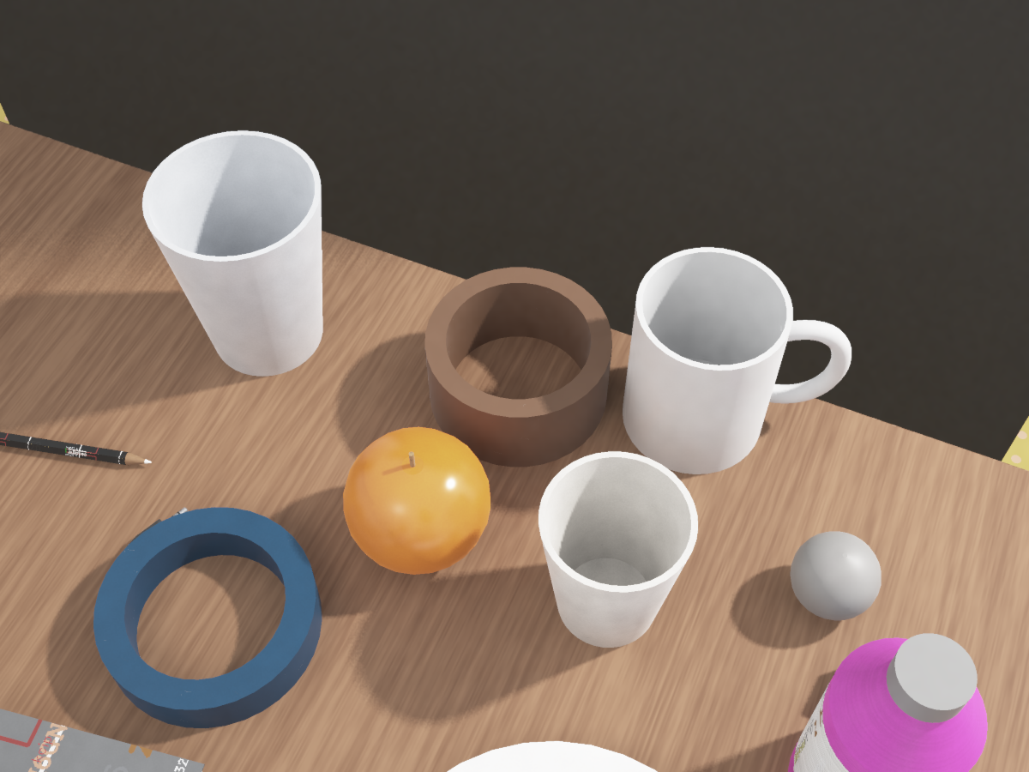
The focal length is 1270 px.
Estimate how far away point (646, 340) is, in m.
0.609
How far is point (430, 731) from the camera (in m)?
0.593
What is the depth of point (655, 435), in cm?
65.6
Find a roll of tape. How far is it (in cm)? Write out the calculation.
Location: (526, 316)
Opposite edges: (518, 268), (518, 466)
Size in pixels = 466 - 268 = 198 px
Real size ~ 10.8 cm
Distance = focal length * real size / size in pixels = 1270 * 10.8 / 198 = 69.3 cm
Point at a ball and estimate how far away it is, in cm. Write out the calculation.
Location: (835, 575)
Opposite edges: (791, 575), (881, 575)
Size in pixels = 881 - 791 = 90 px
Real size ~ 4.2 cm
Distance = focal length * real size / size in pixels = 1270 * 4.2 / 90 = 59.3 cm
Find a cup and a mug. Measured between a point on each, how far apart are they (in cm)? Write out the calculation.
Cup: pixel (237, 217), depth ~ 69.5 cm
Mug: pixel (717, 329), depth ~ 68.5 cm
Difference in the image plane ~ 26.9 cm
Depth difference = 69.5 - 68.5 = 1.0 cm
Straight-line distance = sqrt(difference in the image plane**2 + depth difference**2) = sqrt(26.9**2 + 1.0**2) = 26.9 cm
